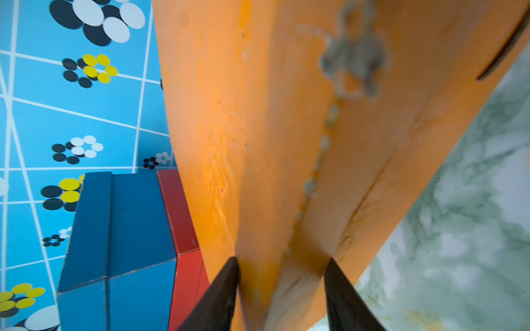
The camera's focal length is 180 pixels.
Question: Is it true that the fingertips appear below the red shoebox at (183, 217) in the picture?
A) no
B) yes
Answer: B)

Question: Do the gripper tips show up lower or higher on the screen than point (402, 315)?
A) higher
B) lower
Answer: A)

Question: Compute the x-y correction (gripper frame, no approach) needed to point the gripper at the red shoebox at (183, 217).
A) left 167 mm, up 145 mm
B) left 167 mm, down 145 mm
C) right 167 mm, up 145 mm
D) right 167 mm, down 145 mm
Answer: B)

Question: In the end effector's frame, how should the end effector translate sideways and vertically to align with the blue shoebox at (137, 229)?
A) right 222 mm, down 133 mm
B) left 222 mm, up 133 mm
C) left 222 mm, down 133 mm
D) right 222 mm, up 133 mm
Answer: C)

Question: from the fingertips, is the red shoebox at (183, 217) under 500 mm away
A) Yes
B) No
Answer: A)

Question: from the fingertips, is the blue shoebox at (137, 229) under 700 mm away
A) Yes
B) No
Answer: A)

